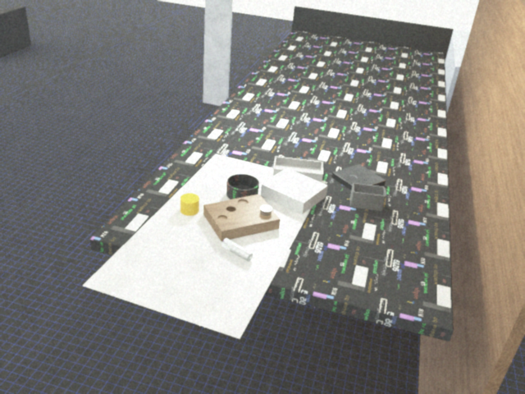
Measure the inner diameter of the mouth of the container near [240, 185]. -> 2.7in.
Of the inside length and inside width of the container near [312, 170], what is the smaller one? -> 2.4in.
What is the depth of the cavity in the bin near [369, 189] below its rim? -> 1.5in.
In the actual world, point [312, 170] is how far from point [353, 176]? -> 4.0in.
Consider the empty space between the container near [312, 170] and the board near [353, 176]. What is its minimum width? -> 1.0in.
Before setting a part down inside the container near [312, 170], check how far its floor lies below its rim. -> 0.7in.
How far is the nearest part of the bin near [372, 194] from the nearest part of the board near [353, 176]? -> 0.6in.
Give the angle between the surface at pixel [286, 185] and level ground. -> 0 deg.
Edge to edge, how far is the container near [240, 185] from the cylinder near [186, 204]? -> 3.1in.
